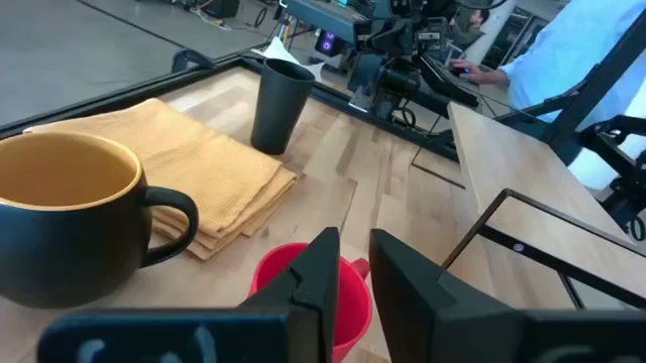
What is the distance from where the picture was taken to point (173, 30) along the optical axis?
2.940m

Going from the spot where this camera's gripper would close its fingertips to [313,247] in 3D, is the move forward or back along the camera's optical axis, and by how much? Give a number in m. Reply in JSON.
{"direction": "back", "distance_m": 0.022}

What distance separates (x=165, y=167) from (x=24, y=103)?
1.887 meters

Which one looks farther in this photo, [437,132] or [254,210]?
[437,132]

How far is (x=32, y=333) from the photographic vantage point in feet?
0.722

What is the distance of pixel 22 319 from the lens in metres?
0.224

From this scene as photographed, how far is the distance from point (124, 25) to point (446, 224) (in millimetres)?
3193

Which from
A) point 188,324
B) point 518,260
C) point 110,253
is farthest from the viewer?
point 518,260

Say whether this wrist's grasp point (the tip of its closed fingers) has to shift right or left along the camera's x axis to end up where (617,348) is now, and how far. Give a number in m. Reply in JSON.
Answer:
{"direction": "right", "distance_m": 0.022}

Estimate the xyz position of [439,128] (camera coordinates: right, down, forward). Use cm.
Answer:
(27.4, -13.6, 78.8)

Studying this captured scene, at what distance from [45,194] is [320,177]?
0.326m

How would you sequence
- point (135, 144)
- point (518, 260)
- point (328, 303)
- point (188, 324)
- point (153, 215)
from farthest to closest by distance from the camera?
1. point (518, 260)
2. point (135, 144)
3. point (153, 215)
4. point (328, 303)
5. point (188, 324)

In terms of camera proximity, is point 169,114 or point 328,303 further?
point 169,114

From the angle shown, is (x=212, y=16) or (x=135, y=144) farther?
(x=212, y=16)

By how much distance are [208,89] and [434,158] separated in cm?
46.7

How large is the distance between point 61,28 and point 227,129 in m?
2.707

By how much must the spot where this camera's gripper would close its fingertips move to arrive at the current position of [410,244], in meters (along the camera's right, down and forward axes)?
(0.103, 0.061, 0.330)

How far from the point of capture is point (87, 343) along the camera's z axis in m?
0.036

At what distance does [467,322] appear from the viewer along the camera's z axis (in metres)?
0.047

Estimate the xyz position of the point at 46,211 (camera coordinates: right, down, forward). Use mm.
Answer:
(-155, 15, 179)

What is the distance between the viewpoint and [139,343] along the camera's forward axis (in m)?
0.035

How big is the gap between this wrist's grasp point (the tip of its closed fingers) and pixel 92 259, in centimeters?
19.0

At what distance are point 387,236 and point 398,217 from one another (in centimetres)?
39.7

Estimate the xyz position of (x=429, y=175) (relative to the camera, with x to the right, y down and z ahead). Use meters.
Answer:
(0.195, -0.017, 0.617)

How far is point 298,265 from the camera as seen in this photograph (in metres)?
0.076

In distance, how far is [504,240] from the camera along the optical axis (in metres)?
0.263

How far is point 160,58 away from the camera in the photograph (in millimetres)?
2443
